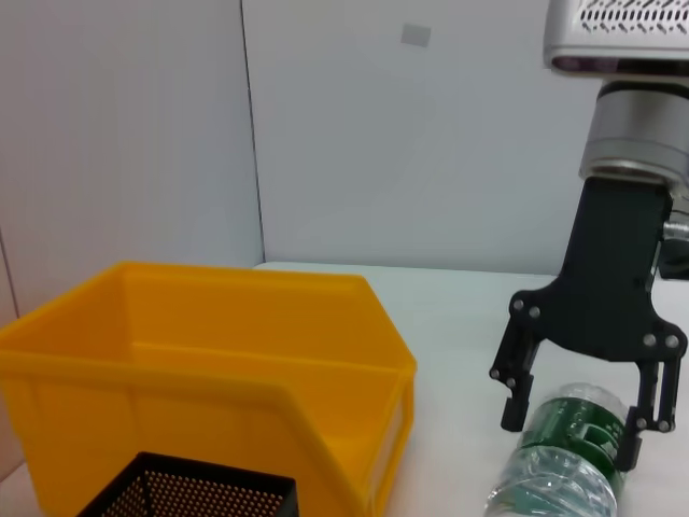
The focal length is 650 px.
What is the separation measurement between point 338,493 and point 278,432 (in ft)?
0.135

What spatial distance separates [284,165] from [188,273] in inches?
14.34

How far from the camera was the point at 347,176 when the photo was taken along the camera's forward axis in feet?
2.563

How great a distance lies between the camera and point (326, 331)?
1.436 ft

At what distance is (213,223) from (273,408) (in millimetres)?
427

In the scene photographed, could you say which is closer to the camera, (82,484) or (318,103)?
(82,484)

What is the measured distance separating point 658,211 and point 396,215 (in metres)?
0.478

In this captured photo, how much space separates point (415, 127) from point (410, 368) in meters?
0.384

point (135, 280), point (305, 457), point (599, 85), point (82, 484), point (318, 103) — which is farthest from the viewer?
point (318, 103)

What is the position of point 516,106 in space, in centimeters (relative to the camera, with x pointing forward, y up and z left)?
(70.5, 16.6, -19.1)

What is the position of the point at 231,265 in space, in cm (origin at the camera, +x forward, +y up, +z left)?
(76.4, -0.5, 12.2)

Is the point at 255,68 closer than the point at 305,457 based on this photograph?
No

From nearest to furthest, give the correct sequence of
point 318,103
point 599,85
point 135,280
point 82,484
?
1. point 82,484
2. point 135,280
3. point 599,85
4. point 318,103

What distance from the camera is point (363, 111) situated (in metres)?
0.750

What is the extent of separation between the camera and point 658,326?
1.028 ft

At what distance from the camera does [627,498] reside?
394 millimetres

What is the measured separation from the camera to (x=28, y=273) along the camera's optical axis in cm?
45.1

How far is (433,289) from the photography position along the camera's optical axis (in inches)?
28.20

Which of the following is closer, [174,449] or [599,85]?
[174,449]

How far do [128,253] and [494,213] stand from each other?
1.335 ft

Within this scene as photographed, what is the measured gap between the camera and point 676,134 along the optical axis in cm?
30.7

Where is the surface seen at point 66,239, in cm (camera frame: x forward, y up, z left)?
(48.6, 1.6, 19.9)

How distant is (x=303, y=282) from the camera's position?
0.435 meters
